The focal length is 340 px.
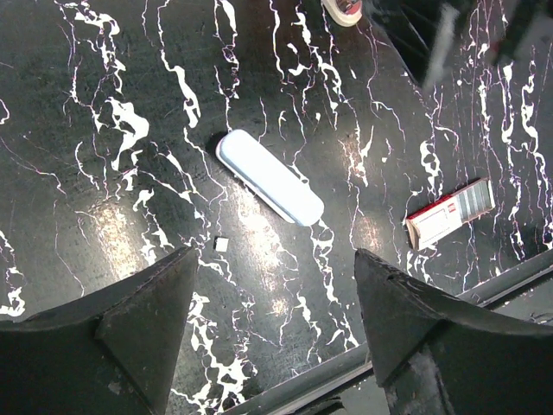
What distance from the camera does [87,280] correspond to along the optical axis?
282 mm

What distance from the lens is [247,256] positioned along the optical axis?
32.8 cm

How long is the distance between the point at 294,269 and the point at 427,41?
23.2cm

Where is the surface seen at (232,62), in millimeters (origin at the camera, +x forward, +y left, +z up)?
(303, 41, 134)

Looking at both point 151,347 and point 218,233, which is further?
point 218,233

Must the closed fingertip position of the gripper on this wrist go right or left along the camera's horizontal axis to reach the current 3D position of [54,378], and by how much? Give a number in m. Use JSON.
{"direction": "left", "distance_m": 0.037}

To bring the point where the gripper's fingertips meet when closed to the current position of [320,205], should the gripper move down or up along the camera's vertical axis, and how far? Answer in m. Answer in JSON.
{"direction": "up", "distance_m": 0.024}

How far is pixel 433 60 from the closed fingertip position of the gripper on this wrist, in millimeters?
142

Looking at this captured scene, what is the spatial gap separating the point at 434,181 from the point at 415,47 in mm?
232

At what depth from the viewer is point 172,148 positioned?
0.294m

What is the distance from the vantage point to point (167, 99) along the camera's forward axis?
0.945 ft

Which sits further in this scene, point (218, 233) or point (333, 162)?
point (333, 162)

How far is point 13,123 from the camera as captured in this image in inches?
9.97

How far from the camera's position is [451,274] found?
0.420 metres

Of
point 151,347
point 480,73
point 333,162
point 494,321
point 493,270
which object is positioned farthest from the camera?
point 493,270

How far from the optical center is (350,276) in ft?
1.214

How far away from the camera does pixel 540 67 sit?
433 millimetres

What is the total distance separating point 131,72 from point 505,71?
16.90 inches

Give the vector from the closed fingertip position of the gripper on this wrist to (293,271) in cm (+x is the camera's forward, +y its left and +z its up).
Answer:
(19.7, -1.8, -4.3)

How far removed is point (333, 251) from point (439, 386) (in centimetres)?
28.9

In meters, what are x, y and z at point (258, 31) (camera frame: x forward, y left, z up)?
(0.307, 0.017, 0.164)

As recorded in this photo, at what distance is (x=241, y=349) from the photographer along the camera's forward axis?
33.6 cm

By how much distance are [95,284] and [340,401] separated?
0.956 feet

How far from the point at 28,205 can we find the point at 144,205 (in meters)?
0.086

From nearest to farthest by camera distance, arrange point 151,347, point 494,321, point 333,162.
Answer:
point 494,321 → point 151,347 → point 333,162

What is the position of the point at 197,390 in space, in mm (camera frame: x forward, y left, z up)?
(326, 78, -175)

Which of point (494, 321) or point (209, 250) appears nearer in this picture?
point (494, 321)
